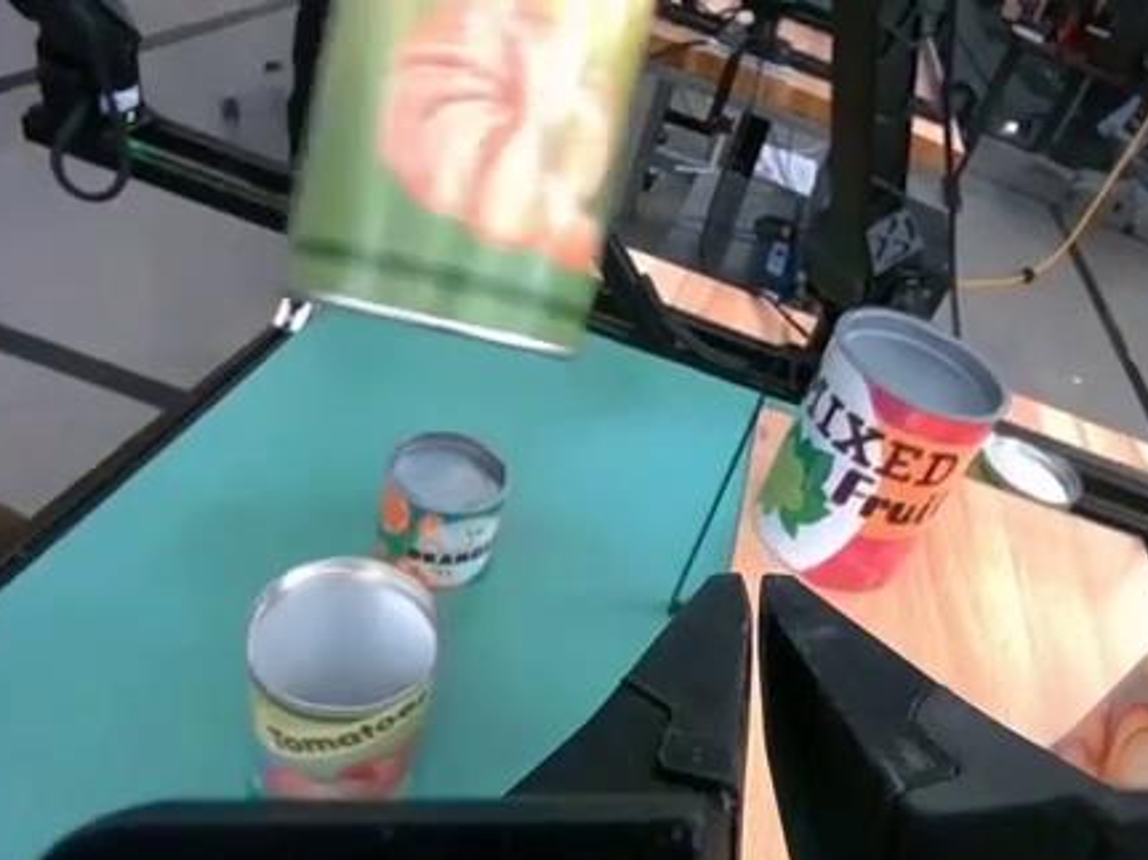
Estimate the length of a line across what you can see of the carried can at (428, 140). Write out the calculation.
True size ≈ 6.2 cm
Edges: (309, 117), (615, 178)
Size in pixels = √((615 - 309)² + (178 - 117)²) = 312 px
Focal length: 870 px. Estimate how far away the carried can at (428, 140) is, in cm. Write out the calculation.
Distance from the camera = focal length × true size / size in pixels = 870 × 6.2 / 312 = 17.3 cm
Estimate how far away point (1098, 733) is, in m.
0.255
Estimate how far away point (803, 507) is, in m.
0.310
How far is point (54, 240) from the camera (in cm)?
195.7
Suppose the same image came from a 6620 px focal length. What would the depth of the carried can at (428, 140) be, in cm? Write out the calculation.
Distance from the camera = focal length × true size / size in pixels = 6620 × 6.2 / 312 = 131.6 cm
